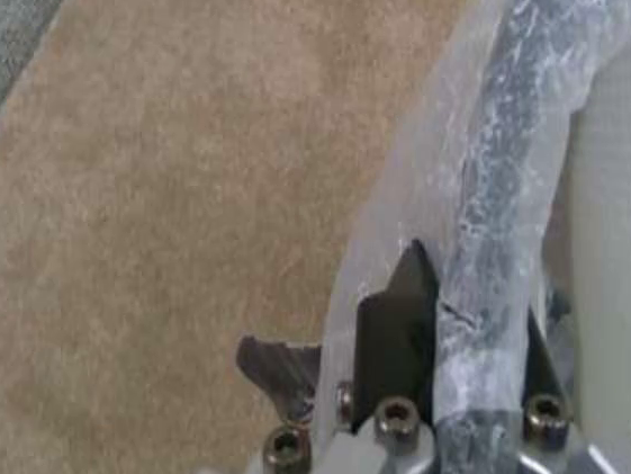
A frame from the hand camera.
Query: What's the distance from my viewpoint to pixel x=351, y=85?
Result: The range from the camera to pixel x=351, y=85 is 0.510 meters.
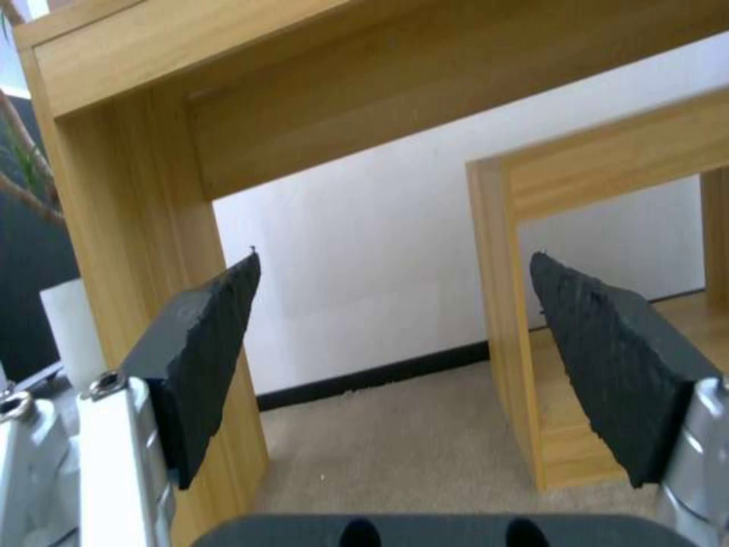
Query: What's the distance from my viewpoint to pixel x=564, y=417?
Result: The range from the camera to pixel x=564, y=417 is 0.682 meters.
